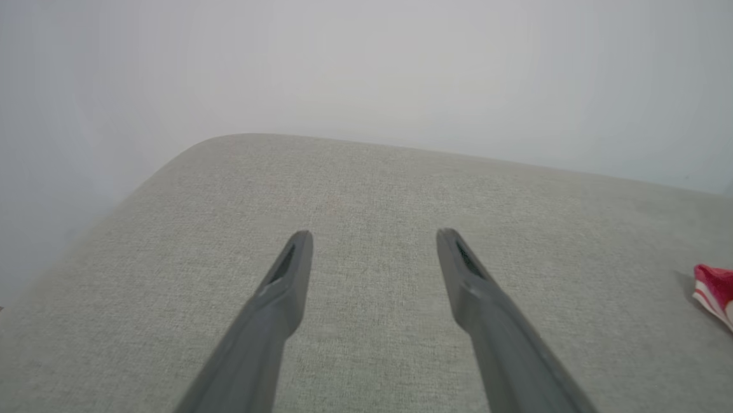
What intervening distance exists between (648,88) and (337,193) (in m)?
0.590

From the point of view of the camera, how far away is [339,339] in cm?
20.0

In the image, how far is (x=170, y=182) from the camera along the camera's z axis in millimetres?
346

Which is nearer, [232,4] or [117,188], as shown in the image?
[232,4]

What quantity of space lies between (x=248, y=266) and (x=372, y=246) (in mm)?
98

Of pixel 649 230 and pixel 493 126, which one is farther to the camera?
pixel 493 126

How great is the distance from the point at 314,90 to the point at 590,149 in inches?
21.41

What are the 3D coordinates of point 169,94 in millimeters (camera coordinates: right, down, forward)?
(-382, -217, 595)

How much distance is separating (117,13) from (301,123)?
35.7 centimetres

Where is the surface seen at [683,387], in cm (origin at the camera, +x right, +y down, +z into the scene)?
(19.9, 11.4, 18.4)

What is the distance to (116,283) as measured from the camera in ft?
0.760

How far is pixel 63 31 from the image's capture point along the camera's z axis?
53.3 centimetres

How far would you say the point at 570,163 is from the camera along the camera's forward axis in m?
0.602

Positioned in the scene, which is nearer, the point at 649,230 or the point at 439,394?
the point at 439,394

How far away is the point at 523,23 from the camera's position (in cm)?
46.9

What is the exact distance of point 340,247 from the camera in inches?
10.29

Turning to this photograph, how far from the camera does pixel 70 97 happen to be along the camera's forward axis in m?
0.611

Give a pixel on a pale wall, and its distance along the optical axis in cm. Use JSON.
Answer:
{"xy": [377, 53], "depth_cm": 51.9}
